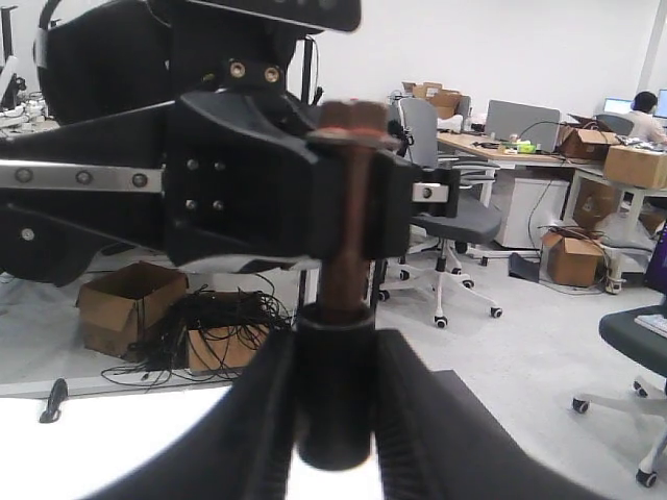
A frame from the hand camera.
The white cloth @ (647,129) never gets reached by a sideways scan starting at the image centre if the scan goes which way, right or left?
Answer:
Left
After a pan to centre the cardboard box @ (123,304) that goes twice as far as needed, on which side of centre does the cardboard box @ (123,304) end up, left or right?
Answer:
Right
